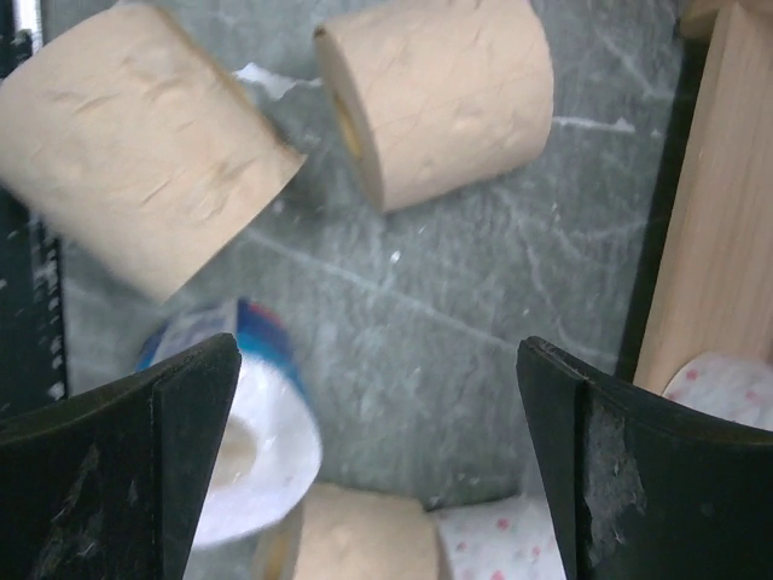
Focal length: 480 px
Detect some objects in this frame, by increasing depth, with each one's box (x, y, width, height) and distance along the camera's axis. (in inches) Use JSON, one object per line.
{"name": "brown paper roll", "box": [0, 5, 303, 296], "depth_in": 8.2}
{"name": "brown paper roll", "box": [315, 0, 238, 210], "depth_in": 9.4}
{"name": "brown paper roll", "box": [295, 485, 143, 95], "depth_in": 12.5}
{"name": "white speckled cloth", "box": [663, 353, 110, 77], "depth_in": 13.7}
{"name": "white speckled cloth", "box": [435, 497, 130, 83], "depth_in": 14.7}
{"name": "wooden board", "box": [634, 4, 139, 389], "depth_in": 15.2}

